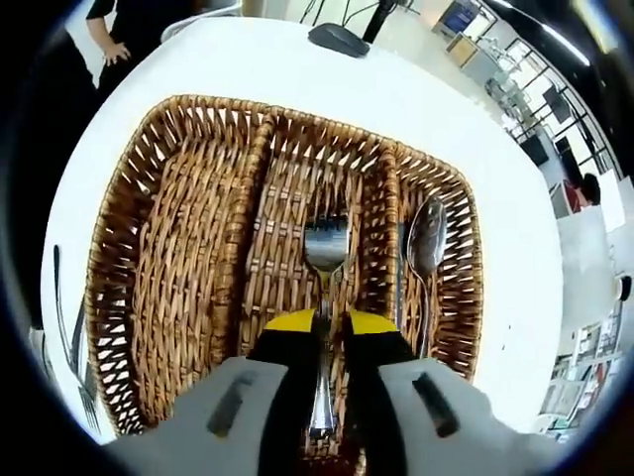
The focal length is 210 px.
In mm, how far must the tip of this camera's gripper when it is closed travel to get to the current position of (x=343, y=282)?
17

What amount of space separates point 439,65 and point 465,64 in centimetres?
96.8

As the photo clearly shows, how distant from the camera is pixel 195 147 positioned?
0.437ft

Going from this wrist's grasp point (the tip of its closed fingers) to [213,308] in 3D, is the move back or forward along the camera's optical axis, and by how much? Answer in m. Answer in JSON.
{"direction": "back", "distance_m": 0.019}

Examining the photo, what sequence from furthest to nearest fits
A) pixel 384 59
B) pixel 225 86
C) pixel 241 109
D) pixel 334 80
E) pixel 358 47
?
pixel 384 59 → pixel 358 47 → pixel 334 80 → pixel 225 86 → pixel 241 109

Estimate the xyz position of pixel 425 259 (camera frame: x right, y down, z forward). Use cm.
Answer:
(7.6, 3.0, 14.9)

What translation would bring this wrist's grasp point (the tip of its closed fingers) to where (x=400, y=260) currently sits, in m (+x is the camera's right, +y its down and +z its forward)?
(0.045, -0.025, 0.026)

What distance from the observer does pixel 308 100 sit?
19.3 cm

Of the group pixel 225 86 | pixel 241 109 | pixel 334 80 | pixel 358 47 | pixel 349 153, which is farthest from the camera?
pixel 358 47

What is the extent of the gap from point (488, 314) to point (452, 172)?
0.193 meters

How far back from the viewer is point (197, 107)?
0.103m

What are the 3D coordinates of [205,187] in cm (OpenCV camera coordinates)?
(-8.7, -2.3, 13.0)

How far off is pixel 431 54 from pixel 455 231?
447.0 cm

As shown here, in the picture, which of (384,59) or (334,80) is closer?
(334,80)

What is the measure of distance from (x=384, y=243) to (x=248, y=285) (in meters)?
0.087

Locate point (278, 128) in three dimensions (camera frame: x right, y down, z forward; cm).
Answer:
(-3.2, -6.0, 12.4)

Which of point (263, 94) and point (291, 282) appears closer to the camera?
point (291, 282)

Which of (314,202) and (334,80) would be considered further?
(334,80)

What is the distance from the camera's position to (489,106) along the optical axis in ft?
9.160

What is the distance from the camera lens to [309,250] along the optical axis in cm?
11.9

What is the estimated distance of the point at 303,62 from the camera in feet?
0.702

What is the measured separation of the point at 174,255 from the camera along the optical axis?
111 millimetres

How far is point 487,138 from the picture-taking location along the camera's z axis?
12.61 inches

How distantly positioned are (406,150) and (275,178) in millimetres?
96

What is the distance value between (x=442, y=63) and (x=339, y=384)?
447.7 cm

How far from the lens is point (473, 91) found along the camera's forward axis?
2.680 m

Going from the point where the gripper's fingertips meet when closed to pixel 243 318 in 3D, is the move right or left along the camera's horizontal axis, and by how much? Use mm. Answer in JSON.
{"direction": "left", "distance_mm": 64}
